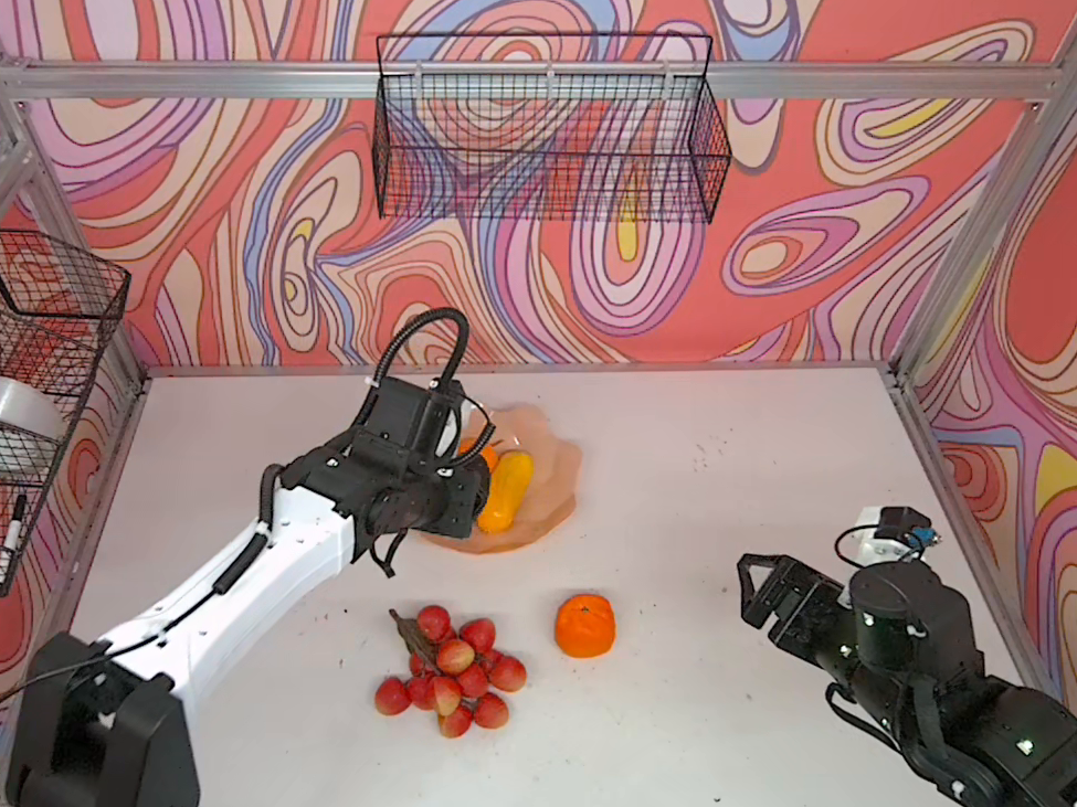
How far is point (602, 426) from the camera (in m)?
1.176
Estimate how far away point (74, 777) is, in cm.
45.4
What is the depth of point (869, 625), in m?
0.542
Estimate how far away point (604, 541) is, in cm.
104.9
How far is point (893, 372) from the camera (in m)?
1.273
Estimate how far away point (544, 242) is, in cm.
112.7
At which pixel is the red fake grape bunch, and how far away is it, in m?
(456, 673), 0.864 m
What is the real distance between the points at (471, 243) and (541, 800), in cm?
71.8
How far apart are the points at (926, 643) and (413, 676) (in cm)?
54.2
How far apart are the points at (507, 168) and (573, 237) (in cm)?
13.8
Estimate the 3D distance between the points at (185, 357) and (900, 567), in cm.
105.1
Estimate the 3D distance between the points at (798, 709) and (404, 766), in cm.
44.3
